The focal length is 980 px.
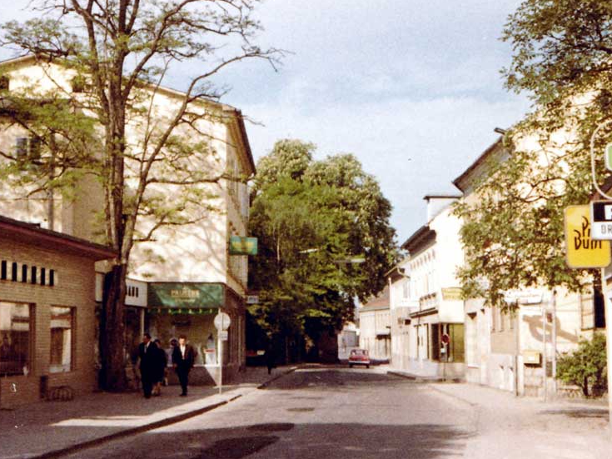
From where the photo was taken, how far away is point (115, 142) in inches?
1118

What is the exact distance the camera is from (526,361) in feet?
98.3

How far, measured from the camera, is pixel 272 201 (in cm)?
6180

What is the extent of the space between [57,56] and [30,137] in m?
2.77

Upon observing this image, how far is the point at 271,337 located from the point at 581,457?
48.2 meters

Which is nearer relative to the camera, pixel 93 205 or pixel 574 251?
pixel 574 251

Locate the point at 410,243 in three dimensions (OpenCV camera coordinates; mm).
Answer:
(6685, 909, 62963)

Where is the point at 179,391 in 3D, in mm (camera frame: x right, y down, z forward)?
(-3951, 5043, 30643)

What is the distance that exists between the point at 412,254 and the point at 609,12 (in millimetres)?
49309

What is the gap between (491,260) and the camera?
827 inches

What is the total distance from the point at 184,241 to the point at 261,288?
21.4 m

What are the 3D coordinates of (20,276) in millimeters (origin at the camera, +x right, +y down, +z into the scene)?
(-6705, 1114, 23068)

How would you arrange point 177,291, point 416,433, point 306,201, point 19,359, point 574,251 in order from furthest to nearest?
point 306,201, point 177,291, point 19,359, point 416,433, point 574,251

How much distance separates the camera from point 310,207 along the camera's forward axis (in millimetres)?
62500

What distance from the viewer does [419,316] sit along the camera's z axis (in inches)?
2270

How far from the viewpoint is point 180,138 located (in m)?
30.3

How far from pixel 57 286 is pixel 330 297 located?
41065 millimetres

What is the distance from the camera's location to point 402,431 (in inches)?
702

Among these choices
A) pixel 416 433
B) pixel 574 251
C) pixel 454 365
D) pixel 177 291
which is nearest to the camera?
pixel 574 251

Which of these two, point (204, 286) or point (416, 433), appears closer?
point (416, 433)

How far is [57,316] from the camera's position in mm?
26160

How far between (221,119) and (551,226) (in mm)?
13923

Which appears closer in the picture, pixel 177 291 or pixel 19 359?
pixel 19 359
